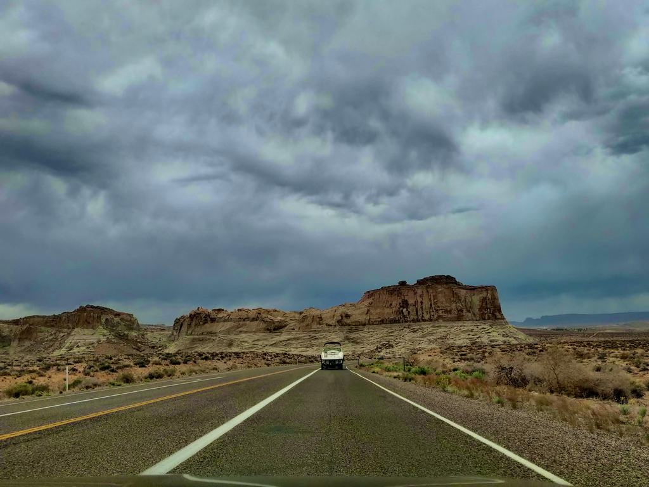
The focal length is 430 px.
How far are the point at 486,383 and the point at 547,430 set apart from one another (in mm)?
12824

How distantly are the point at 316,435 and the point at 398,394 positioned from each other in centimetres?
843

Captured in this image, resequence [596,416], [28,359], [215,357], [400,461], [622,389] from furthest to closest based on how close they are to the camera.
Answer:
1. [28,359]
2. [215,357]
3. [622,389]
4. [596,416]
5. [400,461]

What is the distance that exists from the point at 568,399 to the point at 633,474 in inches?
433

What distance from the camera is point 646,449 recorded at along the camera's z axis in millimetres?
6941

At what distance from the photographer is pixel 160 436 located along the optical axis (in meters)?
7.02

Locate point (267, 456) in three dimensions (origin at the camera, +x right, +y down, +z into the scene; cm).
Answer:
(-75, 278, 567)

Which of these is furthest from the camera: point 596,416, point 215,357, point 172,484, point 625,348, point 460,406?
point 215,357

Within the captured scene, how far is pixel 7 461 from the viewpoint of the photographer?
18.0 feet

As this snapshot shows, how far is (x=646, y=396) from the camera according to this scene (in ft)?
55.8

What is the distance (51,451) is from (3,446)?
1071mm

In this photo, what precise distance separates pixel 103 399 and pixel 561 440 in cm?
1246

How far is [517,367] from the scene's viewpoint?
68.2 ft

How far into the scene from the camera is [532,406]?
12484mm

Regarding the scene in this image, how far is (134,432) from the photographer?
289 inches

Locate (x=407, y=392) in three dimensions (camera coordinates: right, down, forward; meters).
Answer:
(3.01, 5.39, 15.62)

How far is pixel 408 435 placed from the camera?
7.21m

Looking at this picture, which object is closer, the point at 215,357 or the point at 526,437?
the point at 526,437

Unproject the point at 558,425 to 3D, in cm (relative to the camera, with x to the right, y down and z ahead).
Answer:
(490, 380, 906)

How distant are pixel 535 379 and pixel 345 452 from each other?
16.6 meters

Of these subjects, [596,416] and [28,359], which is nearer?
[596,416]

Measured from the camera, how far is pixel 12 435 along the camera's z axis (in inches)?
287

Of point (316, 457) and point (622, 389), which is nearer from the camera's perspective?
point (316, 457)
